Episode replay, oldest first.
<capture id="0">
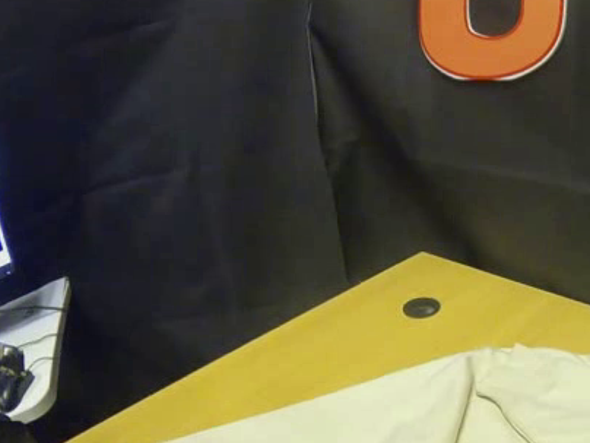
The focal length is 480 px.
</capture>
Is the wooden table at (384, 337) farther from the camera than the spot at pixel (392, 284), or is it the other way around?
the spot at pixel (392, 284)
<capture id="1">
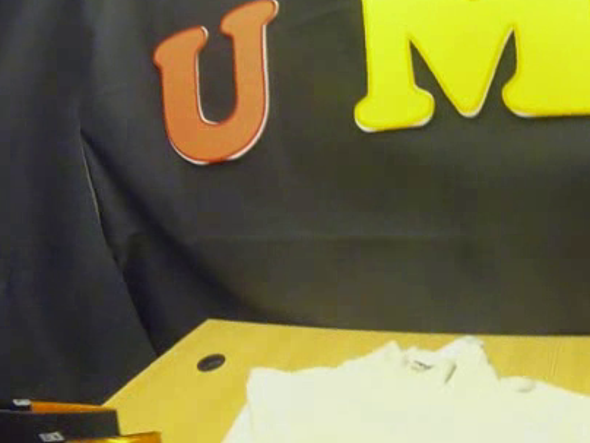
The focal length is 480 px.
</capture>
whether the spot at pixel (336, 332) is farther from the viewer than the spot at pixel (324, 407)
yes
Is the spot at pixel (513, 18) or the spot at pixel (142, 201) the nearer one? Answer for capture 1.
the spot at pixel (513, 18)
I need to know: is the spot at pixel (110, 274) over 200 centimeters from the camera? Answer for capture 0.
no
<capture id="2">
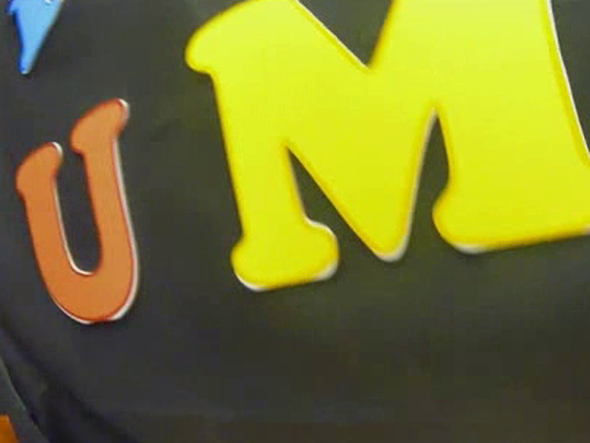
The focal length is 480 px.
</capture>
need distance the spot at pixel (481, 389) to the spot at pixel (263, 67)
approximately 40.6 centimeters
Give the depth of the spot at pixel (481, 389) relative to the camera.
approximately 39.6 centimeters
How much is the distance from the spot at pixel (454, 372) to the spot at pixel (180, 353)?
approximately 34.2 centimeters
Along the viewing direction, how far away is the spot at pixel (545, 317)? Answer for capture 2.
approximately 35.1 centimeters
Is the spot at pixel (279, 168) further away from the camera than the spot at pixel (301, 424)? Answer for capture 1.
yes
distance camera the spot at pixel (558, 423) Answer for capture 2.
approximately 36.8 centimeters
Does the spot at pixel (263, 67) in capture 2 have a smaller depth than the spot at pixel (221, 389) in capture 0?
yes
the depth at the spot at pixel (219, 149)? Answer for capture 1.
approximately 82.8 centimeters
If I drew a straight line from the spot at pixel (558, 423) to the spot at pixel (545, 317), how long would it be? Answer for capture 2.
approximately 14.2 centimeters
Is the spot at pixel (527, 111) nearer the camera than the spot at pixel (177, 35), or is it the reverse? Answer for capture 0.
the spot at pixel (527, 111)
